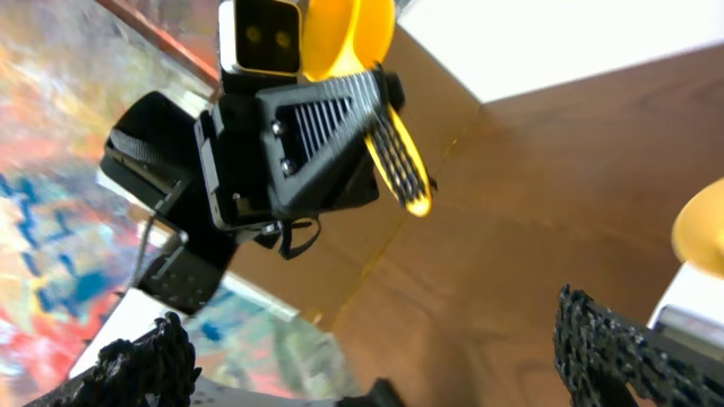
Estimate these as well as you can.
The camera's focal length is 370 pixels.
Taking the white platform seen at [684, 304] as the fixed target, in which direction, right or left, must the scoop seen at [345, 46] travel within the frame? right
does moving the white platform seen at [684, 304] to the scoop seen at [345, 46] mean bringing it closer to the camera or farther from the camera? closer
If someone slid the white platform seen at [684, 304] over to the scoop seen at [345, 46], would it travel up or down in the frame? up
